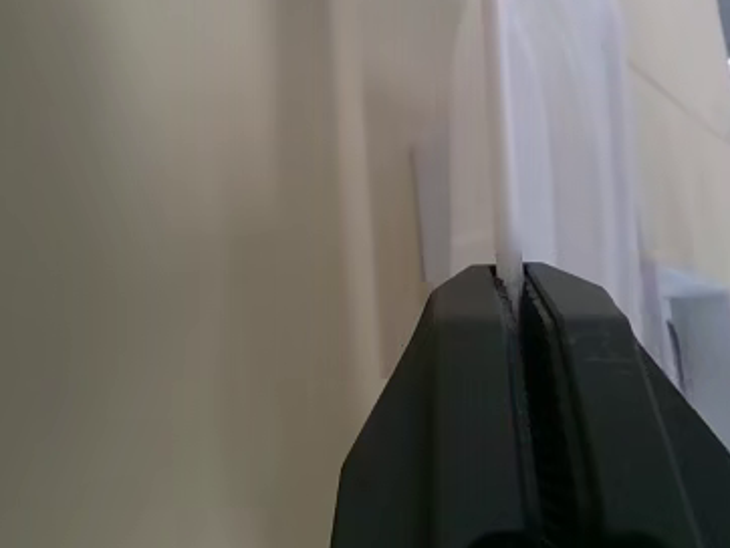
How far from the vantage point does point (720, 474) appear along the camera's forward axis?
0.063 meters

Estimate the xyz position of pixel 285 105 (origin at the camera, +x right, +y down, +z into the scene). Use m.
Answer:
(-0.015, -0.031, 0.148)

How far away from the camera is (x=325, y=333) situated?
147 millimetres

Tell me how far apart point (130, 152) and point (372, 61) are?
7.1 centimetres

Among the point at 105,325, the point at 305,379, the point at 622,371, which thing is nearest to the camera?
the point at 622,371

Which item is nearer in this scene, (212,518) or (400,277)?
(212,518)

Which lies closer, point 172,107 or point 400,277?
point 172,107

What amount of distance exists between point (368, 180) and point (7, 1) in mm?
77

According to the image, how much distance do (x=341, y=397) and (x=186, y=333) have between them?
0.037 m

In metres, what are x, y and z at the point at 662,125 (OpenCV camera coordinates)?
(0.139, -0.069, 0.360)

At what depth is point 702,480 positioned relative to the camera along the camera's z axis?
0.203ft

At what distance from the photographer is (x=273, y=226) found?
14.0cm

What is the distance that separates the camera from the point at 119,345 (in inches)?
4.38

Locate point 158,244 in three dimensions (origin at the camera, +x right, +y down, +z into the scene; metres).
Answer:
(-0.030, -0.004, 0.120)

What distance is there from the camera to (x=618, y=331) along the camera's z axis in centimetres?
7.4

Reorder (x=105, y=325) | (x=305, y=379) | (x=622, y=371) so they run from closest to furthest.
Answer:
(x=622, y=371)
(x=105, y=325)
(x=305, y=379)

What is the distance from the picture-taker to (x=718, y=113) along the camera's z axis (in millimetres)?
504

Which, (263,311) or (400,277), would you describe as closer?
(263,311)

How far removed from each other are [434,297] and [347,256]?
7.3 cm

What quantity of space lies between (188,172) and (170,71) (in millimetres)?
16

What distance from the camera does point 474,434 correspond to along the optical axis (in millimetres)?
64

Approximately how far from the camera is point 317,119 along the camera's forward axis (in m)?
0.155
